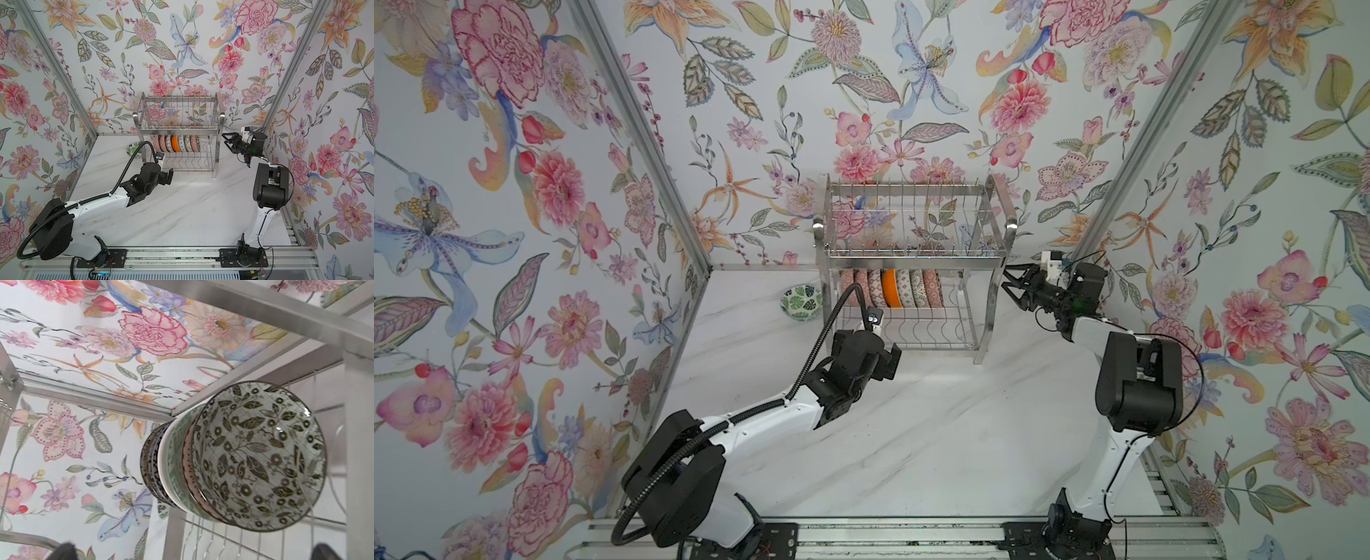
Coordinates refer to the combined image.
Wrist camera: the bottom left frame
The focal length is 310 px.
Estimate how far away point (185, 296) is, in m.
0.181
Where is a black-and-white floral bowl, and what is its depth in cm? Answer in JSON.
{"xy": [257, 456], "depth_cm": 30.1}
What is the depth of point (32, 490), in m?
0.848
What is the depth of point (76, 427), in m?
0.923
